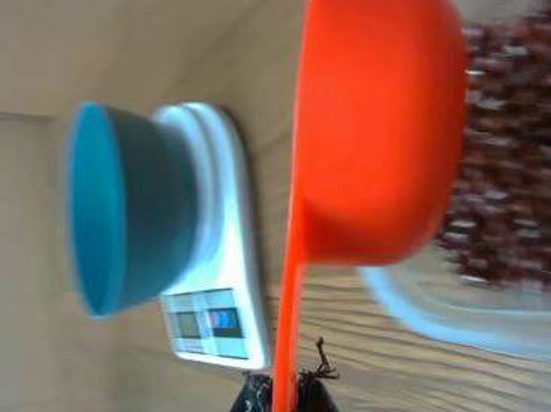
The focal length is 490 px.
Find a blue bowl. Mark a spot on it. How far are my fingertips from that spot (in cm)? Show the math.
Where the fingertips would meet: at (295, 402), depth ≈ 9.5 cm
Blue bowl: at (131, 190), depth ≈ 31.7 cm
Ahead = object depth − fingertip depth = 31.7 − 9.5 = 22.2 cm
Right of the fingertips ≈ -10.7 cm
Down from the fingertips ≈ -5.6 cm
Distance = √(ahead² + right² + down²) = √(22.2² + (-10.7)² + (-5.6)²) = 25.3 cm
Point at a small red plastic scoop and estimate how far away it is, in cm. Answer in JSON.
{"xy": [380, 107], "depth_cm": 8.5}
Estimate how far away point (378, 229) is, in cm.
8.9
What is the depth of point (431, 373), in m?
0.24
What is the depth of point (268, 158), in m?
0.36
